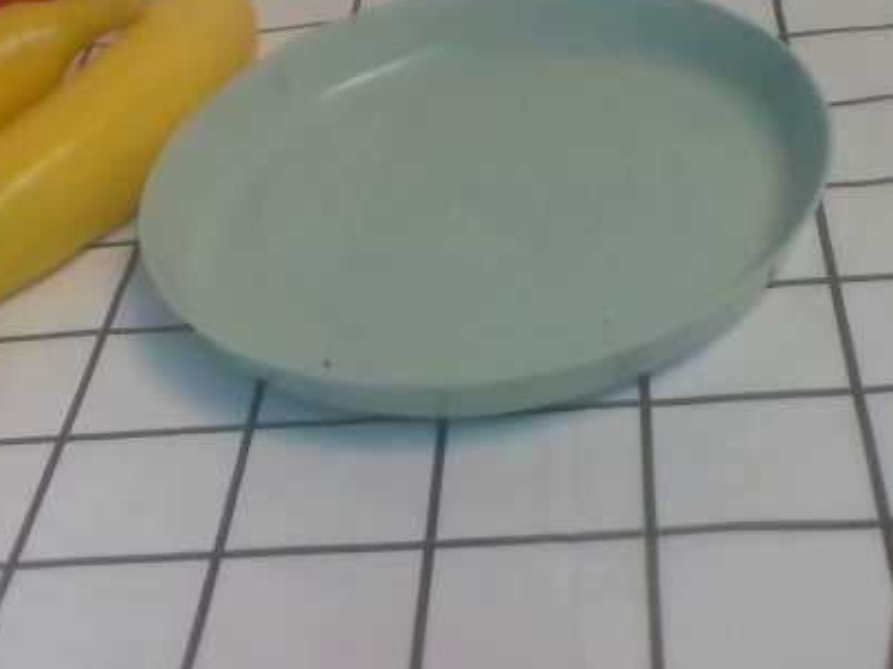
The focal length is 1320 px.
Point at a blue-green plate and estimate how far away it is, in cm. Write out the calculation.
Position in the image: (478, 194)
Edges: (142, 243), (827, 157)
Apparent size = sqrt((827 - 142)^2 + (243 - 157)^2) = 690 px
Physical size: about 18.2 cm
Distance from the camera = focal length * physical size / apparent size = 1320 * 18.2 / 690 = 34.8 cm
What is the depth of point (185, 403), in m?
0.33
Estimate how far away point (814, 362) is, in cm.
31.6
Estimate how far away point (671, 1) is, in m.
0.41
